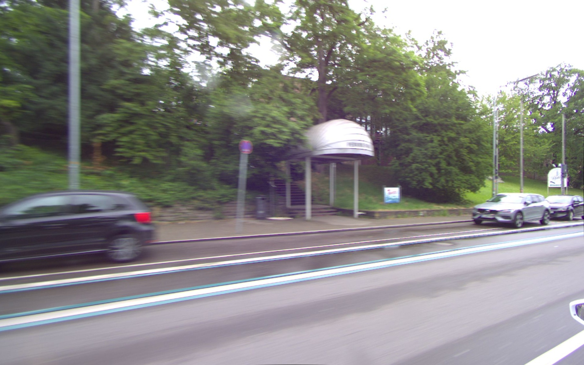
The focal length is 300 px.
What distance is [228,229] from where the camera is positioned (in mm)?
10247

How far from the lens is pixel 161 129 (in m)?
12.6

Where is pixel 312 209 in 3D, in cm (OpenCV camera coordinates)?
(98, 126, 1563)

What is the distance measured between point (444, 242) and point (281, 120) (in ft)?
25.5

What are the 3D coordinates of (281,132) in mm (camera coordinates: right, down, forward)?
(-537, -2051, 12193)

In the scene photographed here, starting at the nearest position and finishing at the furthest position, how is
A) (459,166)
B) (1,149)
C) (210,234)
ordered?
(210,234)
(1,149)
(459,166)

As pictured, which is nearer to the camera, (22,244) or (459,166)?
(22,244)

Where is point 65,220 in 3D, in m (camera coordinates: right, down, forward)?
(-4.42, 0.66, 5.79)

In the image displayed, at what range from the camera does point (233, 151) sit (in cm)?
1403

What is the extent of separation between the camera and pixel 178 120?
16.8m

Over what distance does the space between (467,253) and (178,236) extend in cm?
773

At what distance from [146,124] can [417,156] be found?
15153 mm

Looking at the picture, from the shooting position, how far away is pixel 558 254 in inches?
278

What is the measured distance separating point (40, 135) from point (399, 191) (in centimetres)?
2136

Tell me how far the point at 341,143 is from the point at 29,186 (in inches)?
442

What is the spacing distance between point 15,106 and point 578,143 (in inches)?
2333

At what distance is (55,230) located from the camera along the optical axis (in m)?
5.65

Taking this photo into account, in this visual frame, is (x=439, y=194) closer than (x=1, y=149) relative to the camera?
No

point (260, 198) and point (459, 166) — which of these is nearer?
point (260, 198)

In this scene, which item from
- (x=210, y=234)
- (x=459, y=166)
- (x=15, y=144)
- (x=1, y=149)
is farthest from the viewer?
(x=459, y=166)

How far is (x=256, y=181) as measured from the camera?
46.8 feet

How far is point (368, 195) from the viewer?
696 inches

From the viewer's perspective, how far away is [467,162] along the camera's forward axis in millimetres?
18515
